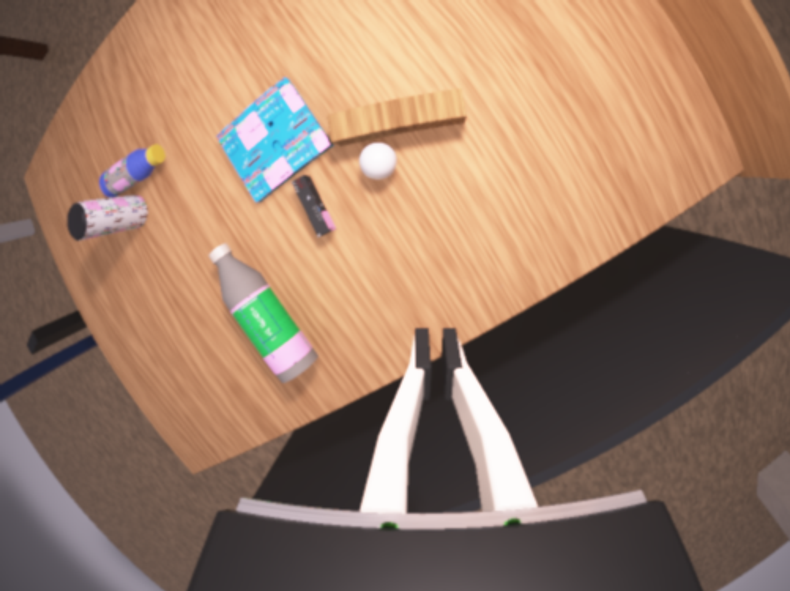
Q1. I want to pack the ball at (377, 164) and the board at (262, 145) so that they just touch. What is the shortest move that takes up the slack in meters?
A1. 0.04m

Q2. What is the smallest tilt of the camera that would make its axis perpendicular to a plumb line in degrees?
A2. 72 deg

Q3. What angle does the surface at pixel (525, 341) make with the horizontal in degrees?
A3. 90 deg

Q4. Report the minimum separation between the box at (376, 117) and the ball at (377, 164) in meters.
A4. 0.01m

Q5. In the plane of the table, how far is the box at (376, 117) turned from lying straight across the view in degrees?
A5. 10 deg

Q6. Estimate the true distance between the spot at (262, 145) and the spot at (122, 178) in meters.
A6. 0.24m

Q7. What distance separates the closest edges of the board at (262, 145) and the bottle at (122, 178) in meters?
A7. 0.10m

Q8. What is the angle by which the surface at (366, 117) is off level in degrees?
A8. 0 deg

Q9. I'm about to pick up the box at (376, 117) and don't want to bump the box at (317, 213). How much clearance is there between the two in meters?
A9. 0.05m

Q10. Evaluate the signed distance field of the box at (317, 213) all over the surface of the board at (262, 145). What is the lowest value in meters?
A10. 0.01m

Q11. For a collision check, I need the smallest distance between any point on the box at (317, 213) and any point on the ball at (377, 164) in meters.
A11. 0.07m

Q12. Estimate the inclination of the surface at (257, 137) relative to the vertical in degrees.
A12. 90 deg

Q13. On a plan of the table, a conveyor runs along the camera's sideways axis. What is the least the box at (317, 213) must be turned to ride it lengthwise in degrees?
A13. 64 deg

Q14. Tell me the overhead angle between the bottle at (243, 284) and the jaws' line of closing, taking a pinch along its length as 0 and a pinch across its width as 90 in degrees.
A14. 57 deg

